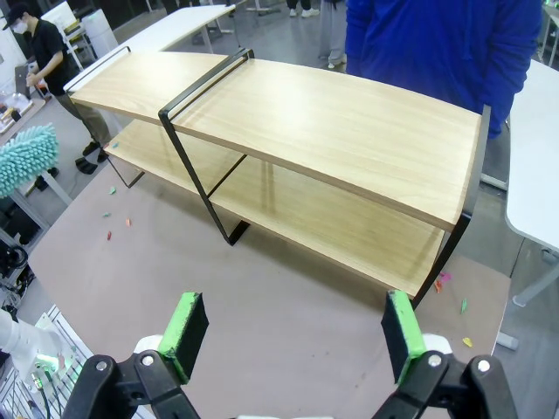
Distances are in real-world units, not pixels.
The distance from the spot at pixel column 120, row 18 to the spot at pixel column 217, row 91 is 5.940 m.
The spot at pixel column 217, row 91 sits 0.461 m from the camera.
The camera is separated from the spot at pixel column 167, row 107 by 0.424 m.
From the camera's viewpoint, the closer of the spot at pixel column 351, row 333 and the spot at pixel column 178, row 272 is the spot at pixel column 351, row 333.
Measured in 3D, the distance from the spot at pixel column 167, row 107 to the spot at pixel column 351, row 333 is 0.494 m.
The depth of the spot at pixel column 53, row 102 is 3.620 m.
